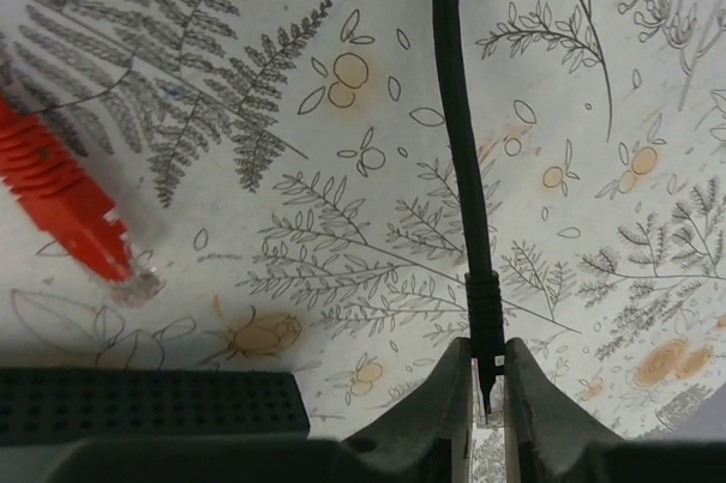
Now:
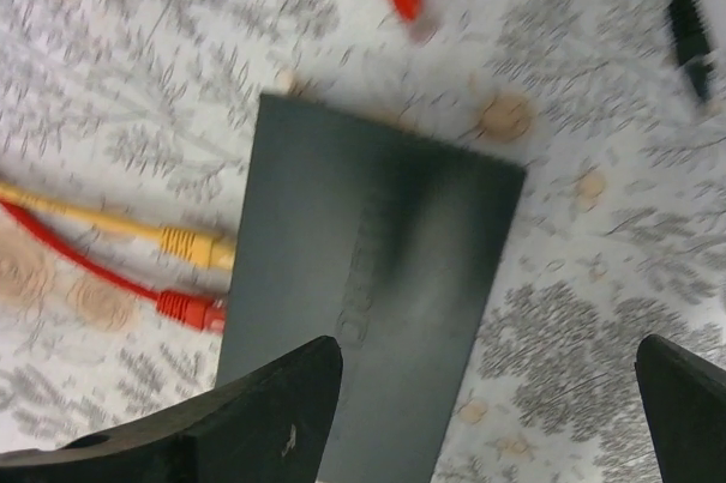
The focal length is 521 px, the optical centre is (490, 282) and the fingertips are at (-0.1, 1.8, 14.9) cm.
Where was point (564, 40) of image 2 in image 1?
[349, 248]
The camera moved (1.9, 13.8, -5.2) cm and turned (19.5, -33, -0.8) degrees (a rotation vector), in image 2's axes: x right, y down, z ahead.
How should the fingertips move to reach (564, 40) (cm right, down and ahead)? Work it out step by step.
Match in image 1: (349, 248)
Lens distortion: small
Corrected for the turn = (349, 248) rotated by (-19.5, 33, 0.8) degrees = (661, 435)
Parallax in y = 435 − 40 = 395 px
Pixels from centre = 435 − 282 = 153 px
Depth = (focal length × move down − pixels from centre × move ahead) / parallax = (521 × 13.8 − 153 × (-5.2)) / 395 = (7189.8 − (-795.6)) / 395 = 7985.4 / 395 = 20.2 cm
Right of the camera = (x − centre x) × depth / focal length = (564 − 490) × 20.2 / 521 = 2.9 cm
Down from the camera = (y − centre y) × depth / focal length = (40 − 282) × 20.2 / 521 = -9.4 cm
Offset = (right, down, depth) − fingertips = (2.9, -9.4, 20.2) − (-0.1, 1.8, 14.9) = (3.0, -11.2, 5.3) cm
Would closing now pinch that exact spot? no
